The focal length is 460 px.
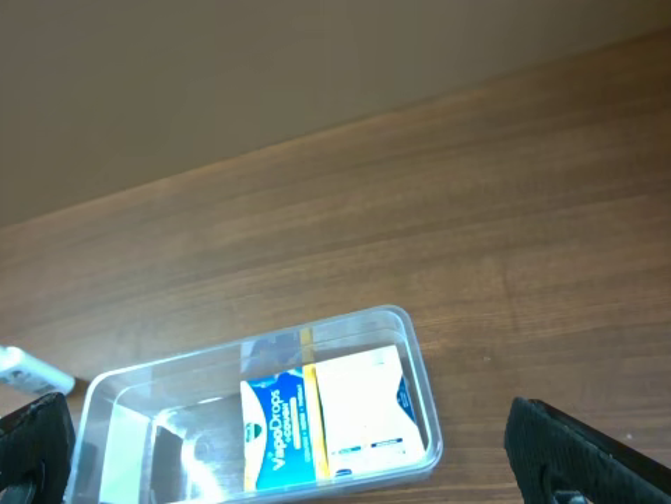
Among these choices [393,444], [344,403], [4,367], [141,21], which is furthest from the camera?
[141,21]

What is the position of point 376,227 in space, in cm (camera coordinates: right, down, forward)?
(5.0, -3.0, 57.0)

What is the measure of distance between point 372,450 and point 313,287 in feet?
0.700

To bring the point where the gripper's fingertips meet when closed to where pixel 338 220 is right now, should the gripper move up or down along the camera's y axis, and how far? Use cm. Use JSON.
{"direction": "up", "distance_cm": 7.5}

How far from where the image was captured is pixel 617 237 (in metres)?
0.480

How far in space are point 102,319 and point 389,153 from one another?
1.514ft

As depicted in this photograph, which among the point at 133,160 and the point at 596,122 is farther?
the point at 133,160

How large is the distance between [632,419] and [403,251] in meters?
0.262

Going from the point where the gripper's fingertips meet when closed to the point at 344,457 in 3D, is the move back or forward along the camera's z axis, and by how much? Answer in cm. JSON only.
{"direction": "forward", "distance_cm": 28.7}

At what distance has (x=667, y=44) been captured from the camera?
611 millimetres

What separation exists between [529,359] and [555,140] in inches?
11.22

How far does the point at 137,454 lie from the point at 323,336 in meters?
0.250

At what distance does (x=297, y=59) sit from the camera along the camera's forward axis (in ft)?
2.014

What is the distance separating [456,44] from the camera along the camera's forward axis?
618 mm

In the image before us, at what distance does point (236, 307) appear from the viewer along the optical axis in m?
0.558

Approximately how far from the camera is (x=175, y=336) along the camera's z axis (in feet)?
1.831

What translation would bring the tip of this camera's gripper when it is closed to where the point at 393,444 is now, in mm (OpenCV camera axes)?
(55, 124, 282)

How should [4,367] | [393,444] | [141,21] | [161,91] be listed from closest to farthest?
[393,444] → [4,367] → [141,21] → [161,91]

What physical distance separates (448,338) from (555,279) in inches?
4.85

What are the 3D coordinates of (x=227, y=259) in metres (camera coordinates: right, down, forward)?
(-0.148, 0.010, 0.609)

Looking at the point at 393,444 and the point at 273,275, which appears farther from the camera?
the point at 273,275

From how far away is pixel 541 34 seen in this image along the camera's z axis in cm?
61.8

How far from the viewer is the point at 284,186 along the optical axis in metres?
0.656

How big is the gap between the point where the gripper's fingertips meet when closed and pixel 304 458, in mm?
330

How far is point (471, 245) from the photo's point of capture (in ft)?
1.703

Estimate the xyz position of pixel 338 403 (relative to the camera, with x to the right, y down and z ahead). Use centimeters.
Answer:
(0.2, 13.6, 40.9)
